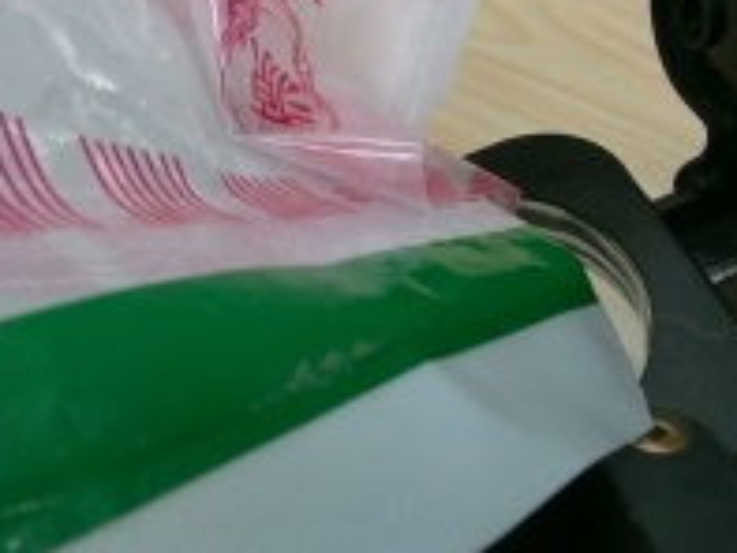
Roughly how far is pixel <469, 54> from pixel <469, 91> in the actual scene? Round it.
Answer: 1 inch
Is the gap between the camera and pixel <469, 91> smaller than 19 inches?
1: No
2: Yes
Answer: 2
Is it pixel <533, 20> or pixel <641, 222> that's closer to the camera?
1: pixel <641, 222>
2: pixel <533, 20>
Answer: 1
Checking: how far is pixel <469, 54> from my camera right now?
1: 2 inches
2: 3 inches
3: 6 inches
4: 12 inches
Answer: 4
How far is pixel <514, 39> from me, looking through this camera?
1: 26 inches
2: 39 inches
3: 18 inches
4: 12 inches
Answer: 4
Pixel <596, 117> is less than 5 inches from camera, true?
1: Yes
2: No
Answer: 2
Report the depth value at pixel <462, 102>.
1: 7 inches
2: 12 inches
Answer: 2
